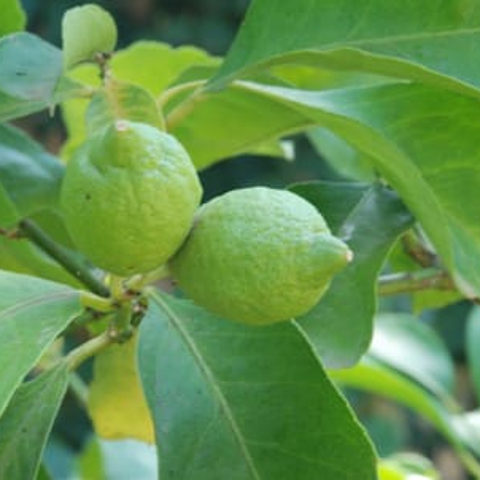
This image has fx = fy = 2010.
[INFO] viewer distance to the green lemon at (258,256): 485 mm.
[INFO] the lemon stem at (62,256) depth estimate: 585 mm.
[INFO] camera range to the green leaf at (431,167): 541 mm.
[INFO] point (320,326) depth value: 547 mm.
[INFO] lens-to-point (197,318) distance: 532 mm.
